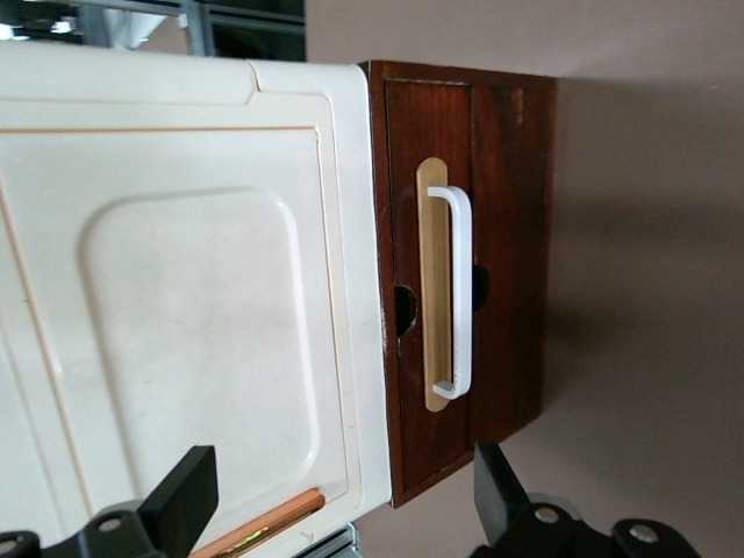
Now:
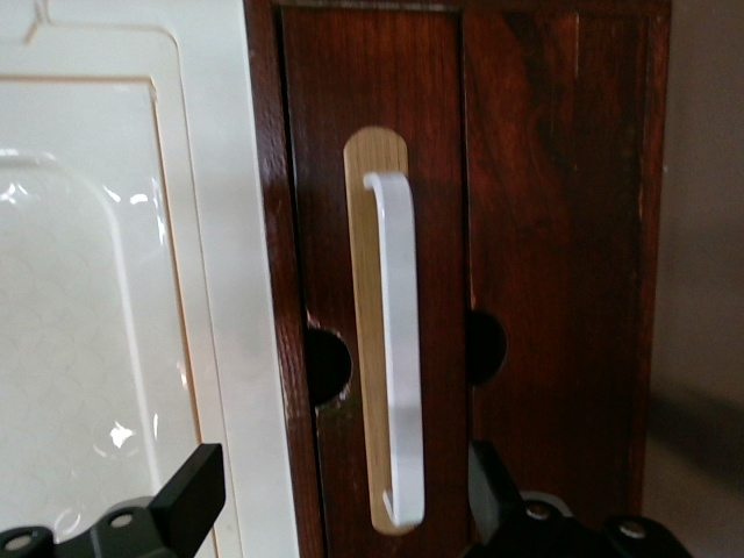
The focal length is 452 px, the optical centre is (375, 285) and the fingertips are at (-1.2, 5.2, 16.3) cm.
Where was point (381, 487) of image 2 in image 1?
[433, 382]
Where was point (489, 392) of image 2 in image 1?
[482, 314]
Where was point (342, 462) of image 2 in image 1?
[411, 370]
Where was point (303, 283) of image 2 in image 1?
[395, 257]
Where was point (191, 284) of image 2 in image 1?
[334, 264]
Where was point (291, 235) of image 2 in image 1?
[389, 227]
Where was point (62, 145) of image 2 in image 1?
[264, 174]
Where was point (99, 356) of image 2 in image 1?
[279, 320]
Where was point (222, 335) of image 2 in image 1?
[351, 297]
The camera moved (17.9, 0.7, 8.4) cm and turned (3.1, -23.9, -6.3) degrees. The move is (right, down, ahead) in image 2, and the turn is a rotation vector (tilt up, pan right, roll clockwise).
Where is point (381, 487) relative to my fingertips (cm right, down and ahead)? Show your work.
Match in image 1: (433, 382)
Lens distortion: small
Corrected for the turn = (433, 382) rotated by (-3.1, 23.9, 6.3) degrees = (636, 444)
Shift in x = 636 − 381 = 255 px
Pixels from centre = 636 − 375 = 261 px
Depth = (focal length × move right − pixels from centre × move ahead) / shift = (452 × 17.9 − 261 × 8.4) / 255 = (8090.8 − 2192.4) / 255 = 5898.4 / 255 = 23.1 cm
Right of the camera = (x − centre x) × depth / focal length = (381 − 375) × 23.1 / 452 = 0.3 cm
Down from the camera = (y − centre y) × depth / focal length = (487 − 285) × 23.1 / 452 = 10.3 cm
From the fingertips = (right, down, depth) − fingertips = (0.3, 10.3, 23.1) − (-1.2, 5.2, 16.3) = (1.5, 5.1, 6.8) cm
Is that point where the fingertips would close? no
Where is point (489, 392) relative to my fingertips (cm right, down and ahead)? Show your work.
Match in image 1: (482, 314)
Lens distortion: small
Corrected for the turn = (482, 314) rotated by (-3.1, 23.9, 6.3) degrees = (713, 374)
Shift in x = 713 − 489 = 224 px
Pixels from centre = 713 − 375 = 338 px
Depth = (focal length × move right − pixels from centre × move ahead) / shift = (452 × 17.9 − 338 × 8.4) / 224 = (8090.8 − 2839.2) / 224 = 5251.6 / 224 = 23.4 cm
Right of the camera = (x − centre x) × depth / focal length = (489 − 375) × 23.4 / 452 = 5.9 cm
Down from the camera = (y − centre y) × depth / focal length = (392 − 285) × 23.4 / 452 = 5.5 cm
From the fingertips = (right, down, depth) − fingertips = (5.9, 5.5, 23.4) − (-1.2, 5.2, 16.3) = (7.1, 0.3, 7.1) cm
Is that point where the fingertips would close? no
